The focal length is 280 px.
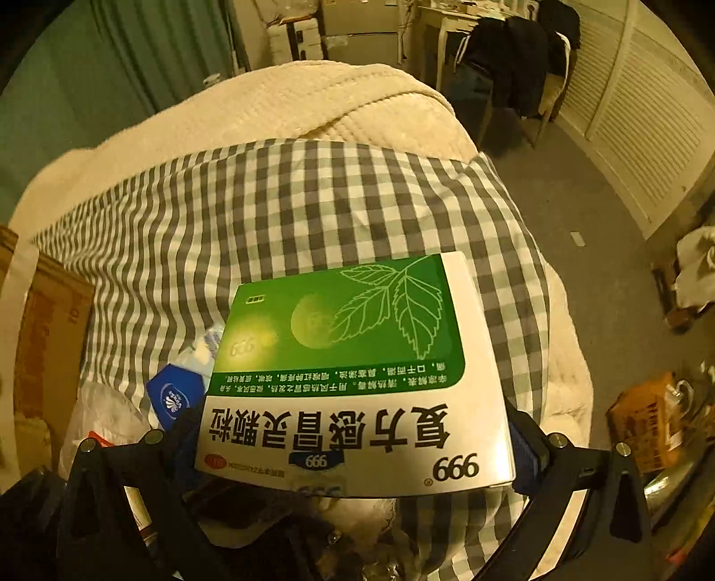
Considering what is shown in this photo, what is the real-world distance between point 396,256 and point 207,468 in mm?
139

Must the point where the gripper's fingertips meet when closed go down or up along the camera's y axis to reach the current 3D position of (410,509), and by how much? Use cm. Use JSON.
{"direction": "down", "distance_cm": 8.2}

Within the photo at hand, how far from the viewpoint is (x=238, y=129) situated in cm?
24.9

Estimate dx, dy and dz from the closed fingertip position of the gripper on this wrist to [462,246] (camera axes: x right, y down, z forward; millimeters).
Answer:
(61, -68, 23)

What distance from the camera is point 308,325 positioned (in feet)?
0.325

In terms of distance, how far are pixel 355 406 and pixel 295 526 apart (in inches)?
4.16

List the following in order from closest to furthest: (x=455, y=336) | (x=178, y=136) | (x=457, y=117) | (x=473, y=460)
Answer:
1. (x=473, y=460)
2. (x=455, y=336)
3. (x=178, y=136)
4. (x=457, y=117)

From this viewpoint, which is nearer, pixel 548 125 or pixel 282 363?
pixel 282 363

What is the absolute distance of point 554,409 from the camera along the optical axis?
0.474 ft

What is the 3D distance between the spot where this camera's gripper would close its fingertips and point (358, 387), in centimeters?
5.0

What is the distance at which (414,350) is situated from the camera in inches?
3.32

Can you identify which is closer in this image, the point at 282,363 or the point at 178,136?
the point at 282,363

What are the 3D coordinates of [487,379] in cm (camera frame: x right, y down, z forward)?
(3.9, 2.4, 7.3)

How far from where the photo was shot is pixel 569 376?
154 millimetres

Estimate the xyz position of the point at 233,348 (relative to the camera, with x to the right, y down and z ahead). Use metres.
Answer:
(-0.048, 0.019, 0.099)

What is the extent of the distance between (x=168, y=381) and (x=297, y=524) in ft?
0.371

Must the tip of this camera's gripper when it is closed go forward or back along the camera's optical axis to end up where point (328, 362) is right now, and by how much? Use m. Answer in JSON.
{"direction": "back", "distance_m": 0.042}

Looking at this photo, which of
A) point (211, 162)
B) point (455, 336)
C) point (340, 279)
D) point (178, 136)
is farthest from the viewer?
point (178, 136)

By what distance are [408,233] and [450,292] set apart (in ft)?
0.234

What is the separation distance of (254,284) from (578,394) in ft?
0.774

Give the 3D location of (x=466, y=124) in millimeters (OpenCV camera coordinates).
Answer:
(659, -1049, 1314)

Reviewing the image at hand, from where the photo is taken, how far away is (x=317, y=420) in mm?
75

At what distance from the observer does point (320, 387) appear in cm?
8.2

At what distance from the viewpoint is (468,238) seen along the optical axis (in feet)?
0.502

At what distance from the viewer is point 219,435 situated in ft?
0.249

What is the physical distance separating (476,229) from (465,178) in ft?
0.174

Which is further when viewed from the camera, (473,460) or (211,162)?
(211,162)
